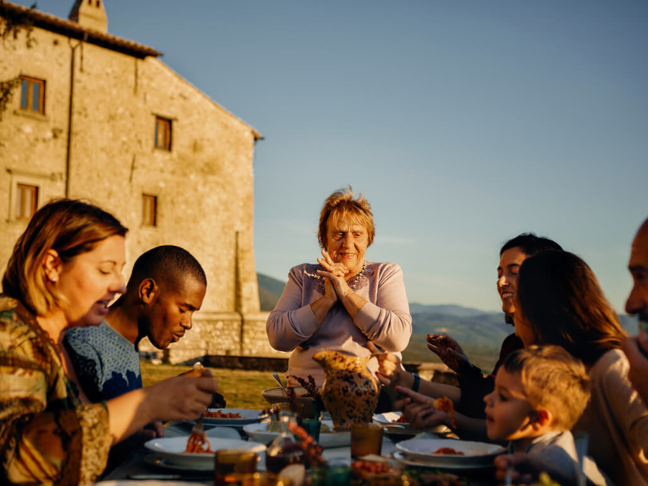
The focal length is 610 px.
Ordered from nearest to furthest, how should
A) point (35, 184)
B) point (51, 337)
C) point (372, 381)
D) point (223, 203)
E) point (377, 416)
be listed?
point (51, 337) < point (372, 381) < point (377, 416) < point (35, 184) < point (223, 203)

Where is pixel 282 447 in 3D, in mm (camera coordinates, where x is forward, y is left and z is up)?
(1713, 117, -574)

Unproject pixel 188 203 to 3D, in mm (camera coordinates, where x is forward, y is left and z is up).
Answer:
(22320, 4949, 1434)

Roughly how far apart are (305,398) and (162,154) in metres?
20.2

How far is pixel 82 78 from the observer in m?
19.7

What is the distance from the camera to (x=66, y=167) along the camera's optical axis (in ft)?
63.6

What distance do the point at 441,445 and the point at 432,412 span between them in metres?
0.39

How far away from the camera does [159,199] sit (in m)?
21.6

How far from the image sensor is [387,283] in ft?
12.9

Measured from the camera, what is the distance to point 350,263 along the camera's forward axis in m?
3.95

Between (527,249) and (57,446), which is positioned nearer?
(57,446)

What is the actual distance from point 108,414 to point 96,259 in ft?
1.80

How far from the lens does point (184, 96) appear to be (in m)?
22.4

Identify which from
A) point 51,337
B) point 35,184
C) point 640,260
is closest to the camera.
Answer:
point 640,260

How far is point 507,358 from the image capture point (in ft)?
6.61

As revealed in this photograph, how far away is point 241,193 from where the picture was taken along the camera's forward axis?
23860mm

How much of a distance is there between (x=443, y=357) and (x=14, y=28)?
12.7m

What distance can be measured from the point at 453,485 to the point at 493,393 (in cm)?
49

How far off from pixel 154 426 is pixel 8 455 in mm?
802

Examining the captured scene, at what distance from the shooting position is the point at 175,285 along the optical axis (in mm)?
3027

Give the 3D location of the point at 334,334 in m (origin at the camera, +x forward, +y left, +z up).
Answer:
(3.76, -0.07, -0.57)

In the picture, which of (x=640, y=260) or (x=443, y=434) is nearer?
(x=640, y=260)
